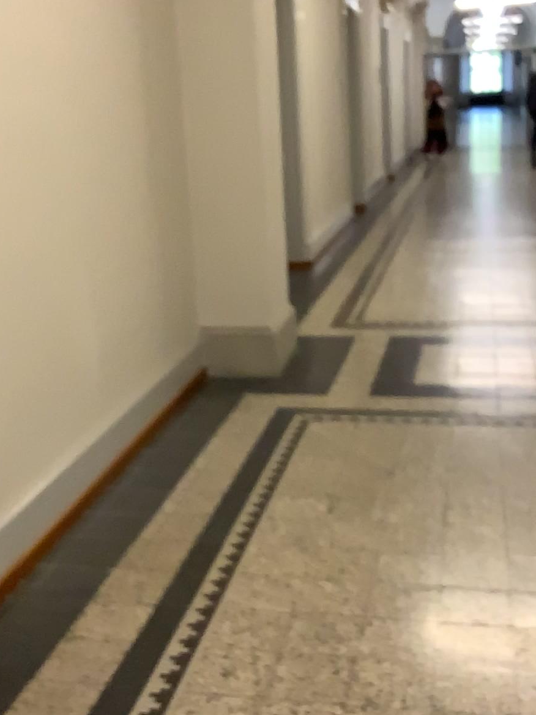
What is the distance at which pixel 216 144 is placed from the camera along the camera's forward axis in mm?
4904

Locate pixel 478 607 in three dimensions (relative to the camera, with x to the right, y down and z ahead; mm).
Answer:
(586, 695, 2792)

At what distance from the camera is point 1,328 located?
3.07 metres

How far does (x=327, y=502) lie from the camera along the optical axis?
3554 millimetres

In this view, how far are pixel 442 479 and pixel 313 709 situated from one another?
146 centimetres

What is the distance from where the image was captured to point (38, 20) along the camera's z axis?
10.9 feet

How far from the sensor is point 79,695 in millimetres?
2488

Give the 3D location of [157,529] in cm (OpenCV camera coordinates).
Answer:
(-37, 58, 339)

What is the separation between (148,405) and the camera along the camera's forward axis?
4355mm

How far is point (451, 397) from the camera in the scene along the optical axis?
462cm

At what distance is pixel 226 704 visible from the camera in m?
2.43

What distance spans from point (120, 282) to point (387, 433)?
4.23ft

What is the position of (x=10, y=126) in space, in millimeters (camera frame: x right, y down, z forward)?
(-819, -736, 3118)

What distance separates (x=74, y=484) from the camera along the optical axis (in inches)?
141

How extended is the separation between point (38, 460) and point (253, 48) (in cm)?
249
